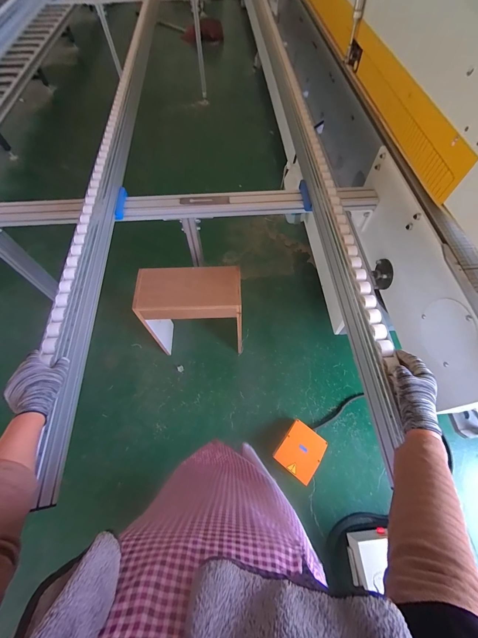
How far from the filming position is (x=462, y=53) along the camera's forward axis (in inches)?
26.34

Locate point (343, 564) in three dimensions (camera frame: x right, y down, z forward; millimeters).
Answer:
(419, 986, 1066)

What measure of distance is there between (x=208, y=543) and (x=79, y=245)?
728 mm

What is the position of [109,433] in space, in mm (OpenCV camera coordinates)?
(-647, 571, 1327)

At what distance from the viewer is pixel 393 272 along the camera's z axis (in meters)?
0.911

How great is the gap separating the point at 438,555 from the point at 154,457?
1.353m

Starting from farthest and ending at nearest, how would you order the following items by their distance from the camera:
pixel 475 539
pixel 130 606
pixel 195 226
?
pixel 475 539, pixel 195 226, pixel 130 606

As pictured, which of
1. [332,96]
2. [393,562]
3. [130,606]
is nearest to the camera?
[130,606]

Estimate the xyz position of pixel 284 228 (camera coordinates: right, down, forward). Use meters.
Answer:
(0.344, -0.689, 2.019)

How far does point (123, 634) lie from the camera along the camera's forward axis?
19.2 centimetres

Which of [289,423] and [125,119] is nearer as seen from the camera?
[125,119]

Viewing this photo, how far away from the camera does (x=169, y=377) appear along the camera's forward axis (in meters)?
1.461

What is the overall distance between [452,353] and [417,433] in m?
0.397

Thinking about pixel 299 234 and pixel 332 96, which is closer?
pixel 332 96

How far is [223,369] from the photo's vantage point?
1485 millimetres

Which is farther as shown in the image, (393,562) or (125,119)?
(125,119)

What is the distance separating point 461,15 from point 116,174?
109.0 cm

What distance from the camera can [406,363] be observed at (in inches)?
20.86

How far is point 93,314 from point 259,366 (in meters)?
0.955

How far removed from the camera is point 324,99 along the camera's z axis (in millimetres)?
1446

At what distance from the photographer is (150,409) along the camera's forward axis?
1.392 metres

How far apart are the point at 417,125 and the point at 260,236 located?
1.163 m

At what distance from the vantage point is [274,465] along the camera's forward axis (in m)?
1.295
